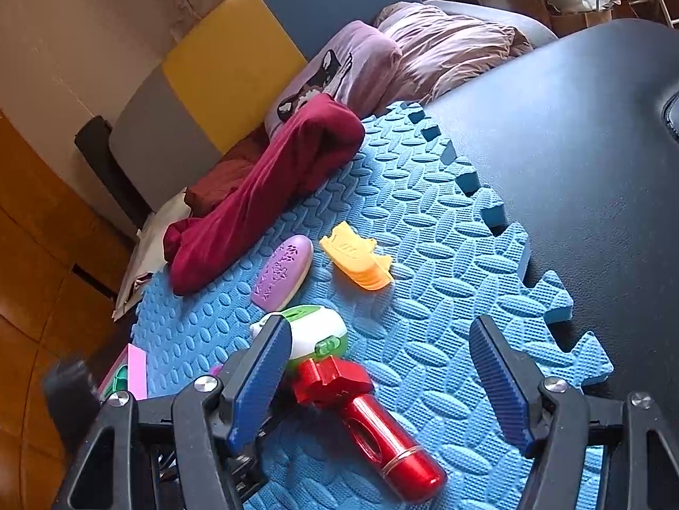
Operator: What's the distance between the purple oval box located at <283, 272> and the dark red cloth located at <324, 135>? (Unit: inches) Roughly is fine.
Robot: 5 in.
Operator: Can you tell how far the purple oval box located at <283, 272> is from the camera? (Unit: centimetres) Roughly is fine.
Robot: 25 cm.
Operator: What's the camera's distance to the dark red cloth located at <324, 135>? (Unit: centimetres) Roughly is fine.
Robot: 30 cm.
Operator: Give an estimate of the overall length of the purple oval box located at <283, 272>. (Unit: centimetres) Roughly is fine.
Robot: 7 cm.
